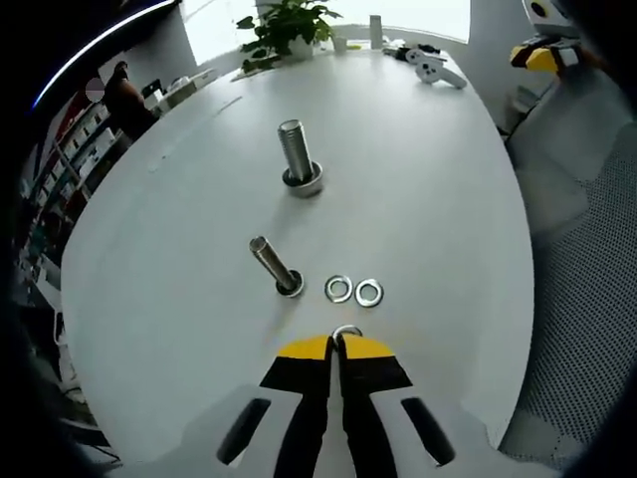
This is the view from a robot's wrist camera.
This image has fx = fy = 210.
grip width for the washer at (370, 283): 0.8 inches.
